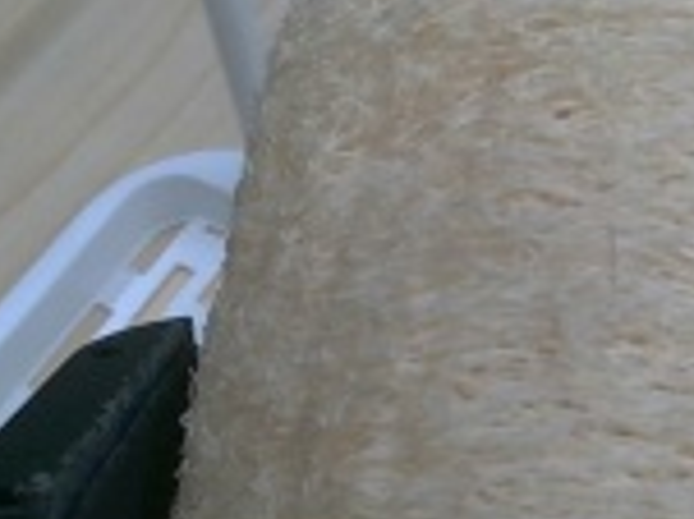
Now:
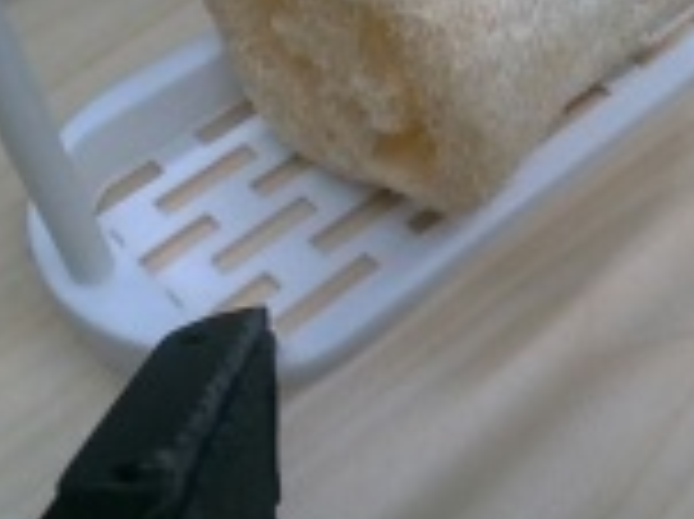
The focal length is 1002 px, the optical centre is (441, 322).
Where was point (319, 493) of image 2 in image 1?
out of view
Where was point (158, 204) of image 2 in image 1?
out of view
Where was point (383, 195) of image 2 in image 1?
out of view
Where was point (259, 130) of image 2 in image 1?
out of view
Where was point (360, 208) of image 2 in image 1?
out of view
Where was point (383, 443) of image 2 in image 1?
out of view
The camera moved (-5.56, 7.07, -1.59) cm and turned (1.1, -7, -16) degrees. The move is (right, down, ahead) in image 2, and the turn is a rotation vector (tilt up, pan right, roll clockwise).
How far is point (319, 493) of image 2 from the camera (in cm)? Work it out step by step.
Match in image 1: out of view, so can't triangulate
Depth by eye ≈ 16.2 cm
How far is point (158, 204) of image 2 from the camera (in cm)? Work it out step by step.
Match in image 1: out of view, so can't triangulate
Depth by eye ≈ 19.0 cm
